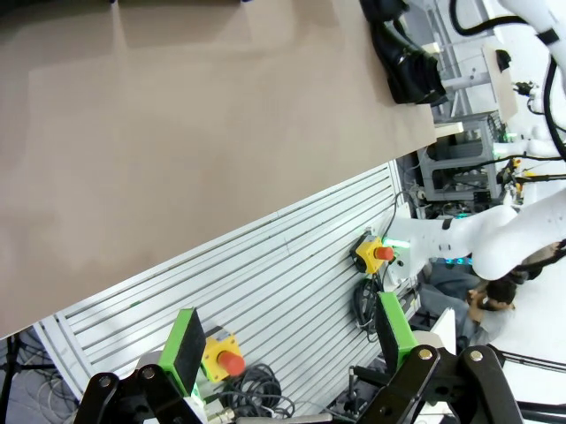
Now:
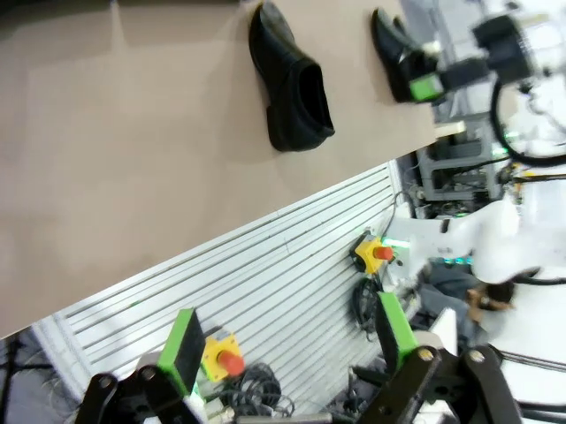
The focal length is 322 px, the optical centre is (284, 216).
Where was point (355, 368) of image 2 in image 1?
[355, 369]
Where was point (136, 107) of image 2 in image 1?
[137, 107]
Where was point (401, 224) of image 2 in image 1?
[401, 225]
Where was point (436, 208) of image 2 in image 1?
[437, 209]
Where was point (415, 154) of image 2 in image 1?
[415, 154]
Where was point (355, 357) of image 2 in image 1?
[355, 357]
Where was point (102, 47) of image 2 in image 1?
[102, 47]
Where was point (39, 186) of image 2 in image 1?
[40, 187]
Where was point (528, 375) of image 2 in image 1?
[529, 376]
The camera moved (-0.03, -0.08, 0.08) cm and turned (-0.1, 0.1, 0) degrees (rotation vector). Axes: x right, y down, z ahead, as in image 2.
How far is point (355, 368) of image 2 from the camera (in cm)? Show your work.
In image 1: (355, 369)
Lens distortion: too large to triangulate
Depth ≈ 67.6 cm
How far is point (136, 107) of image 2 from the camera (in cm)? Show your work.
In image 1: (137, 107)
Lens distortion: too large to triangulate
Depth ≈ 36.8 cm
